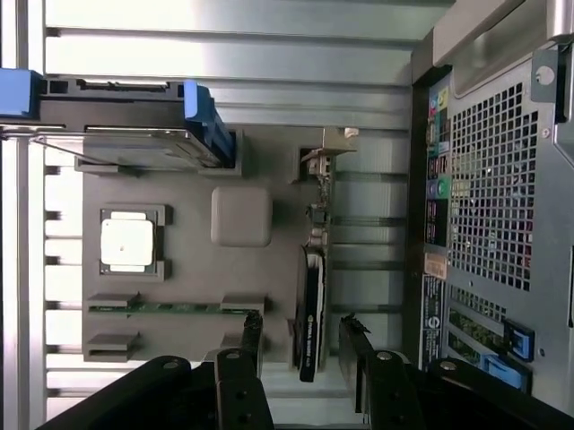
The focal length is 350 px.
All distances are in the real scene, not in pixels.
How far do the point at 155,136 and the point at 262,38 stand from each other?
0.193 m

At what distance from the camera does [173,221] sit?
0.306m

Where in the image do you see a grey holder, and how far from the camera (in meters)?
(188, 268), 0.308 meters

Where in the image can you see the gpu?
(309, 304)

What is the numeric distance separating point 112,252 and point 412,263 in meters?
0.253

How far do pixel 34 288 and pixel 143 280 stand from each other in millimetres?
105

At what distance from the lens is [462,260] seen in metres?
0.243

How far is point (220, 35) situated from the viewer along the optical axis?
0.310 m

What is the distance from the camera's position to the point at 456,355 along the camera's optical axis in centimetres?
28.1

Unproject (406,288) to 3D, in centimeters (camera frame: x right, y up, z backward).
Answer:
(10.5, -6.1, -30.8)

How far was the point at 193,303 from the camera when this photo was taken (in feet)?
1.008

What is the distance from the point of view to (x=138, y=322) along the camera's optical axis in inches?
12.10

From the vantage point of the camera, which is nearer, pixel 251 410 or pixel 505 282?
pixel 251 410

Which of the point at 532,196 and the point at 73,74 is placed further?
the point at 73,74

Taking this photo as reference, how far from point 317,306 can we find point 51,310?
245mm

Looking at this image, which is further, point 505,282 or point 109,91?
point 505,282

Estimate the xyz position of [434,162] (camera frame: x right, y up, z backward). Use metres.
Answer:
(0.121, 0.046, -0.287)

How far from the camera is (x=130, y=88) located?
6.16 inches

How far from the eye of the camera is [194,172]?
0.996 ft
